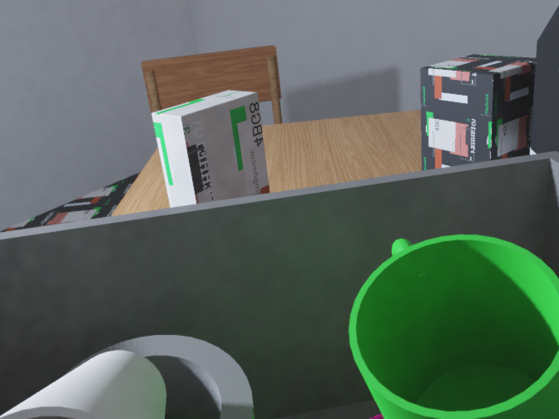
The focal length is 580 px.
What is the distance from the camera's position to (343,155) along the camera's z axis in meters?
0.966

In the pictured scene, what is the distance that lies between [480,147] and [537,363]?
20.6 cm

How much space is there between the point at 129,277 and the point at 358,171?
58.0cm

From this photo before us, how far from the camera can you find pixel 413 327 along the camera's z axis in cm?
28.6

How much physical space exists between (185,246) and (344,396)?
6.44 inches

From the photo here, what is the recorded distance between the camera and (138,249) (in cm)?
35.0

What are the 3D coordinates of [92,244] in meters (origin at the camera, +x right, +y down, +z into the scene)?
(-0.110, 0.021, 0.346)

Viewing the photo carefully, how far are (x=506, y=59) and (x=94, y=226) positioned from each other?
0.345 m

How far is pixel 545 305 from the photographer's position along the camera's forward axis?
0.784 ft

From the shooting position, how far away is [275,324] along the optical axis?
0.383 m

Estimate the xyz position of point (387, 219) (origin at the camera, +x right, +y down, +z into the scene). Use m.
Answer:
(0.069, 0.006, 0.364)

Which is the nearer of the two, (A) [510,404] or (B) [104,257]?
(A) [510,404]

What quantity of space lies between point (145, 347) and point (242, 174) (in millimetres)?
263

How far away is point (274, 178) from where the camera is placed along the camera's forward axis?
90.0cm

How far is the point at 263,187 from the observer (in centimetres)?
58.3

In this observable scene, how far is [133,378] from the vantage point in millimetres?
243

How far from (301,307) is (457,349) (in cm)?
10.9

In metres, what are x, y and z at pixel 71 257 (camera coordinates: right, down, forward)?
(-0.123, 0.028, 0.347)

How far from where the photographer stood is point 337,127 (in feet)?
3.726
